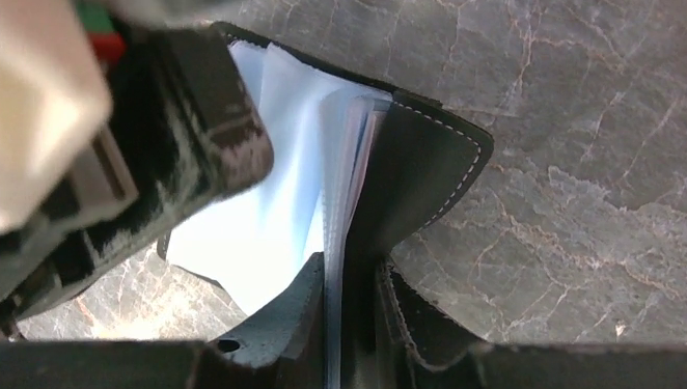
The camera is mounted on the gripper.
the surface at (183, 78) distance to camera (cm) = 5.7
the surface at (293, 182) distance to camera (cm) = 16.7
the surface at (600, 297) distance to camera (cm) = 15.0
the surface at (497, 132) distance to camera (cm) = 15.0
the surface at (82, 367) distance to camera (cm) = 3.3
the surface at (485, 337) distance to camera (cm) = 16.5
